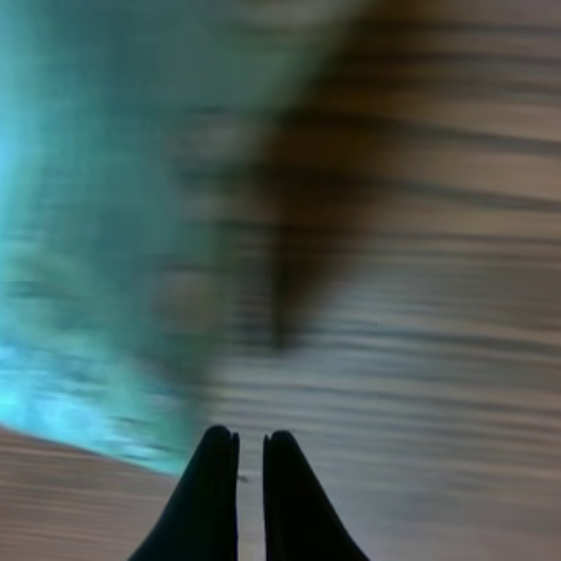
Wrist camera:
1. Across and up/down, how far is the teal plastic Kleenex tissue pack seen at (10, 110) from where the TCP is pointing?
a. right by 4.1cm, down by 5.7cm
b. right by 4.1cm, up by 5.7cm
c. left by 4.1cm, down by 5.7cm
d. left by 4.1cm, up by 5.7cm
d
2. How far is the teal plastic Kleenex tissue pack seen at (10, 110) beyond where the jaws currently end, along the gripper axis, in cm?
1.6cm
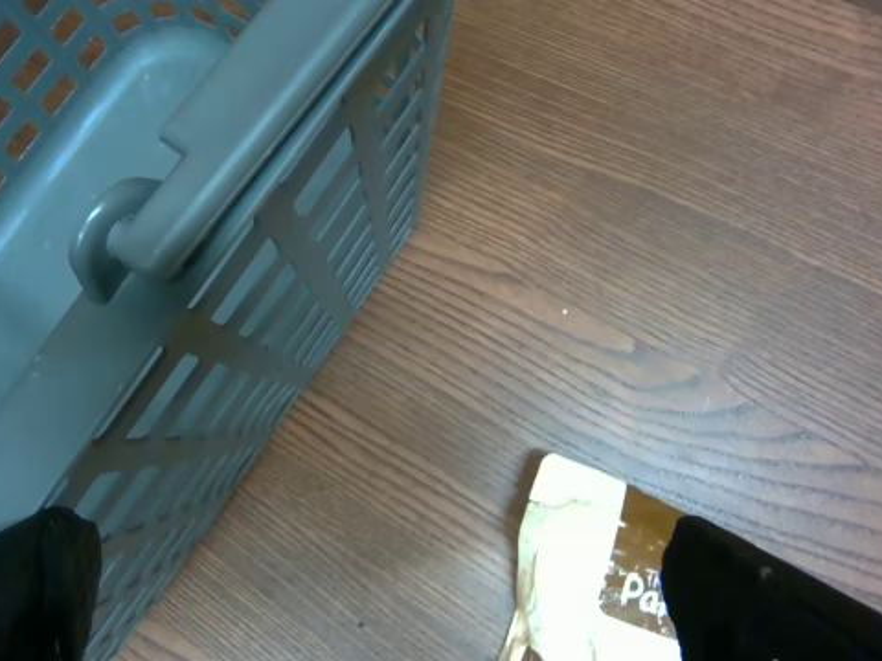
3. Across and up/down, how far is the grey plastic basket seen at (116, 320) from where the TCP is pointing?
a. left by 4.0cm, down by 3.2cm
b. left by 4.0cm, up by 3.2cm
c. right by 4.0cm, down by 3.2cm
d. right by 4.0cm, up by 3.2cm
b
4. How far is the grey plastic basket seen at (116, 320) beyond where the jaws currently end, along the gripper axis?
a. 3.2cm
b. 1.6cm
b
